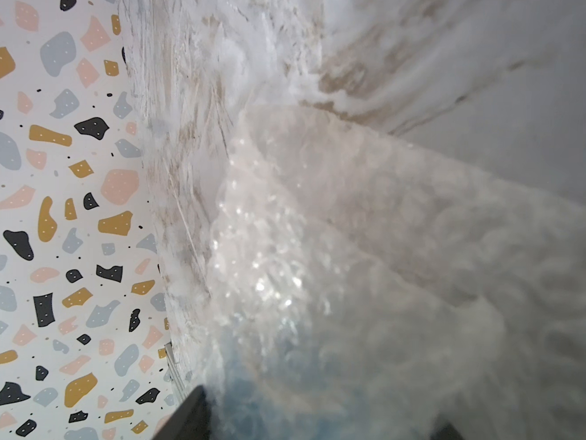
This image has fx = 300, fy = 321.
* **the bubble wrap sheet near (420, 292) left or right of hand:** right
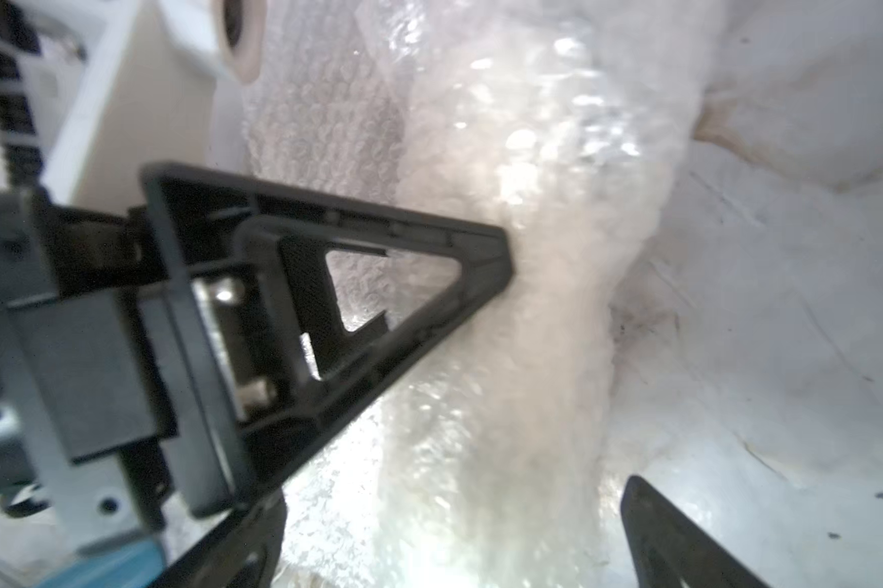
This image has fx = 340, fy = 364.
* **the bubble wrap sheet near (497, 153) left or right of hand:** right
